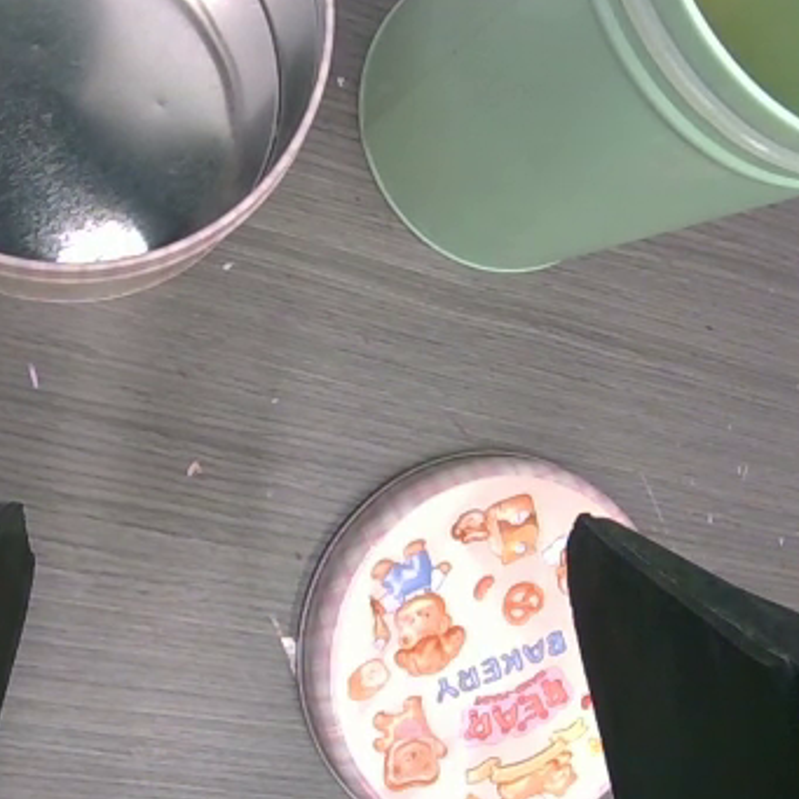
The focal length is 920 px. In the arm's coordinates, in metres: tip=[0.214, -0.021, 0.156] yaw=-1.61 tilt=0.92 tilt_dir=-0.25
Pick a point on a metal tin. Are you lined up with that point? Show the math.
Metal tin: pixel (57, 62)
Going straight down, the gripper lands at: (173, 479)
Error right in the image ≈ -0.038 m
Error up in the image ≈ 0.127 m
Image right, in the arm's axes = (cos(yaw), sin(yaw)) = (cos(-1.61), sin(-1.61)) = (-0.039, -0.999)
Image up, in the arm's axes = (-sin(yaw), cos(yaw)) = (0.999, -0.039)
Move = error right × image right + error up × image up = -0.038 × (-0.039, -0.999) + 0.127 × (0.999, -0.039) = (0.128, 0.033) m
Goal = tip + move = (0.214, -0.021) + (0.128, 0.033) = (0.342, 0.012) m
Distance to move = √(0.128² + 0.033²) = 0.132 m
Lined up (within 0.02 m)? 0.132 ≥ 0.02, so no
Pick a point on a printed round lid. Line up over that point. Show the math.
Printed round lid: pixel (441, 675)
Going straight down, the gripper lands at: (173, 479)
Error right in the image ≈ 0.087 m
Error up in the image ≈ -0.065 m
Image right, in the arm's axes = (cos(yaw), sin(yaw)) = (cos(-1.61), sin(-1.61)) = (-0.039, -0.999)
Image up, in the arm's axes = (-sin(yaw), cos(yaw)) = (0.999, -0.039)
Move = error right × image right + error up × image up = 0.087 × (-0.039, -0.999) + (-0.065) × (0.999, -0.039) = (-0.068, -0.084) m
Goal = tip + move = (0.214, -0.021) + (-0.068, -0.084) = (0.146, -0.105) m
Distance to move = √((-0.068)² + (-0.084)²) = 0.108 m
Lined up before the move (within 0.02 m)? 0.108 ≥ 0.02, so no
